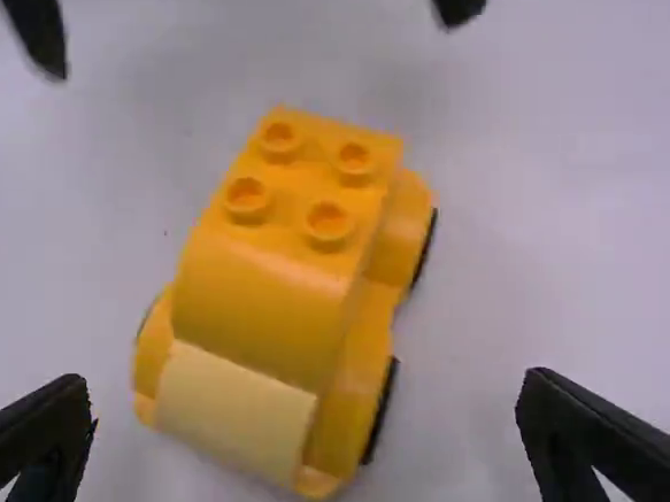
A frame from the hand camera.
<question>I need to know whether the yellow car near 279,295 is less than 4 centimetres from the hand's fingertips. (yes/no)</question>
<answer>yes</answer>
